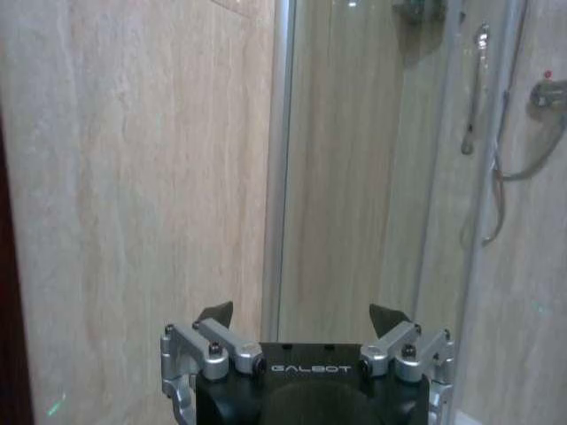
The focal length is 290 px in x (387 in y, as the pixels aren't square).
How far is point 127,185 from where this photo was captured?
1.565 feet

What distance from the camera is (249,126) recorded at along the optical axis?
0.650 metres

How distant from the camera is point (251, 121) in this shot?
65.2 centimetres

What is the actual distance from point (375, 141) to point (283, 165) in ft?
0.725

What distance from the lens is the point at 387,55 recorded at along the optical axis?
54.8 cm

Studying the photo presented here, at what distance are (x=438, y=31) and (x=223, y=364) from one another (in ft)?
1.803

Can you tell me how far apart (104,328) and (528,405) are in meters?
1.351

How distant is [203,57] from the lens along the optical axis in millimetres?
546

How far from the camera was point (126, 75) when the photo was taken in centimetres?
45.4

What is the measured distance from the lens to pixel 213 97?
57.2 centimetres

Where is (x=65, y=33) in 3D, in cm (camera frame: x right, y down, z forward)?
(-30.3, -18.8, 39.2)

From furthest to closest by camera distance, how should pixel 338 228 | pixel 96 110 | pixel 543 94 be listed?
1. pixel 543 94
2. pixel 338 228
3. pixel 96 110

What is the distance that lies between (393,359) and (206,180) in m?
0.513

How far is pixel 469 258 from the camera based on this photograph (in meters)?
0.496

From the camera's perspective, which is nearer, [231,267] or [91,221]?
[91,221]

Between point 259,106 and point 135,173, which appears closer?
point 135,173

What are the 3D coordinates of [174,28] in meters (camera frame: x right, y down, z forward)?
(-0.196, -0.245, 0.498)

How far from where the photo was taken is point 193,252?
587 millimetres

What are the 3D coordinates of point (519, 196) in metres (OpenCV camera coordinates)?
(0.831, -0.055, 1.024)

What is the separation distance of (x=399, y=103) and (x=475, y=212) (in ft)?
0.642

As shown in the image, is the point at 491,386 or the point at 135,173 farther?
the point at 491,386

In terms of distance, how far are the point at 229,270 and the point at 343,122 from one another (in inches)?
13.91

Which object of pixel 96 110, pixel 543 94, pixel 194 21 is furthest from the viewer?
pixel 543 94
